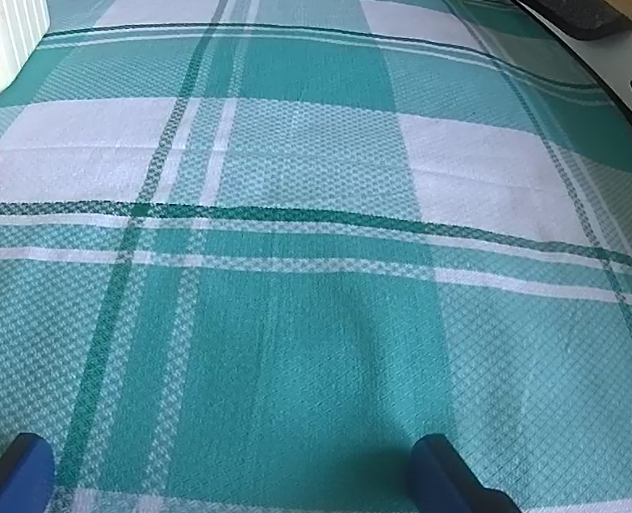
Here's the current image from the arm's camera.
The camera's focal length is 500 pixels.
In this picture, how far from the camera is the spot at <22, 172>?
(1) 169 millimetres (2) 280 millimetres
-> 1
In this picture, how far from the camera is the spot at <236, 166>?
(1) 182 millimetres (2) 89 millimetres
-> 1
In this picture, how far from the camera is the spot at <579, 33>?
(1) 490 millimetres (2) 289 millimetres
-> 2
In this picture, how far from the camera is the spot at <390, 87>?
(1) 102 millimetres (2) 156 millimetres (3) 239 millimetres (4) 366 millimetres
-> 3
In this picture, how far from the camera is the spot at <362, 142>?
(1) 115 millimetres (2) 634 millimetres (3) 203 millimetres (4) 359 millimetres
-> 3
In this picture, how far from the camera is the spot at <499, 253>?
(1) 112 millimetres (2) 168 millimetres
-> 2
